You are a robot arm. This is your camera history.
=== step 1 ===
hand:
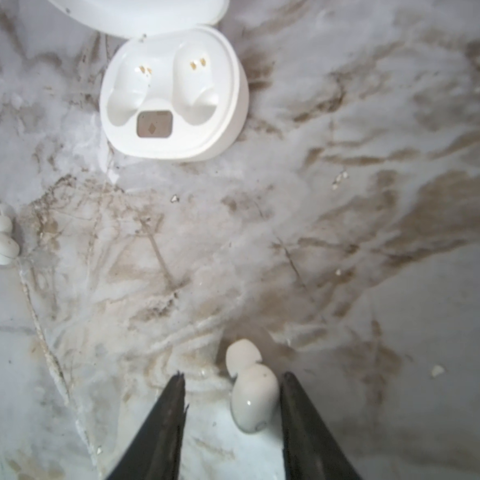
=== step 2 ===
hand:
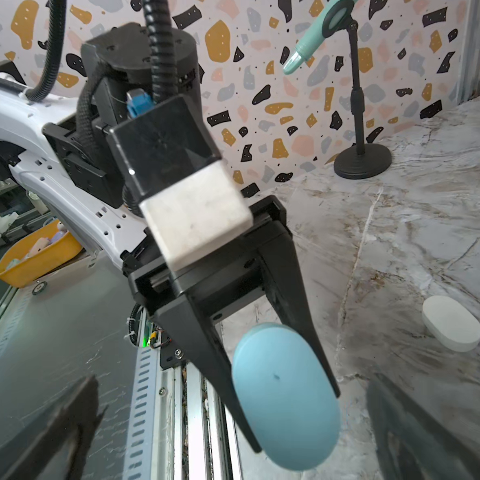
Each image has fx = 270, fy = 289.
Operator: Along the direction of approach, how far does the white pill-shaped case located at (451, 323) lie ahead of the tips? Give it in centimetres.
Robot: 16.8 centimetres.
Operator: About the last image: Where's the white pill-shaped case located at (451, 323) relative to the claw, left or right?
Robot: Right.
